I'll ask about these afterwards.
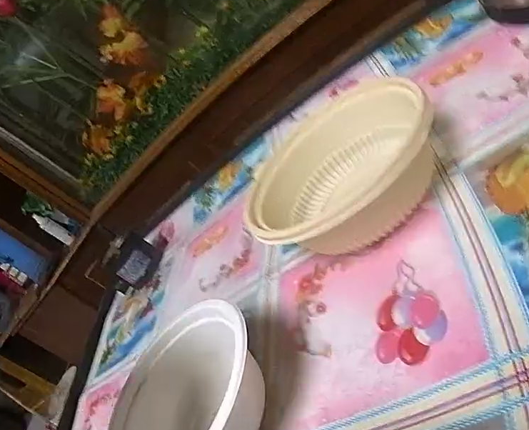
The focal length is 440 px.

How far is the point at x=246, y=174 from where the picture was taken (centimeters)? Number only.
48.6

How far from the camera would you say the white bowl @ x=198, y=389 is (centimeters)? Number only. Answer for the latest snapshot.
26.1

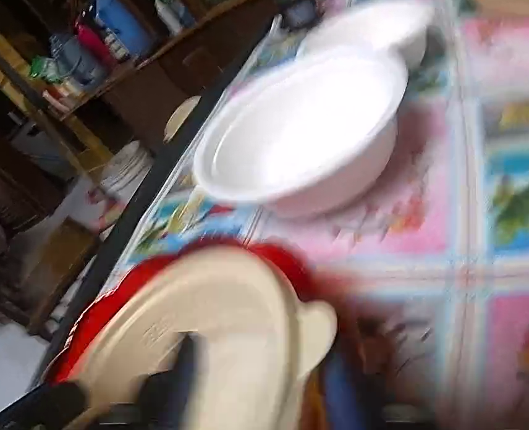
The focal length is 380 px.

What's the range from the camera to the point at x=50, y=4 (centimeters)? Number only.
173.6

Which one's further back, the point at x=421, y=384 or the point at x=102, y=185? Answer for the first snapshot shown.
point at x=102, y=185

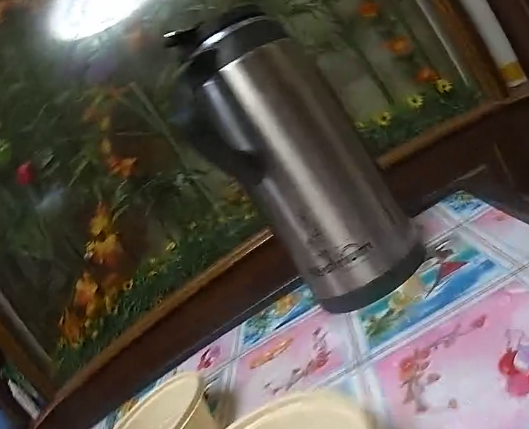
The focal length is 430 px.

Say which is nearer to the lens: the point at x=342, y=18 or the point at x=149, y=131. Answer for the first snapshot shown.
point at x=342, y=18

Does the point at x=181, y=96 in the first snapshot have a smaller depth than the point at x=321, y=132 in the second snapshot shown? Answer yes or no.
no

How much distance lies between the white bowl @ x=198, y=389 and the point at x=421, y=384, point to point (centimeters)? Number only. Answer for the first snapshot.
14.8

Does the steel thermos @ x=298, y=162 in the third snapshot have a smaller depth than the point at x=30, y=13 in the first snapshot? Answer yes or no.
yes

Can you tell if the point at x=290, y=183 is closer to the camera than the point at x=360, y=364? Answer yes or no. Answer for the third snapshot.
no

